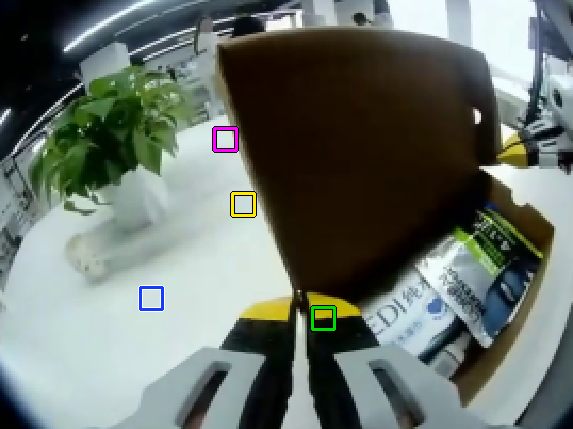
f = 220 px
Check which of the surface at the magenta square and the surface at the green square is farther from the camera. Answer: the surface at the magenta square
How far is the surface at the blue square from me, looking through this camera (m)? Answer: 0.271 m
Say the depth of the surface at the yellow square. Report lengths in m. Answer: 0.391 m
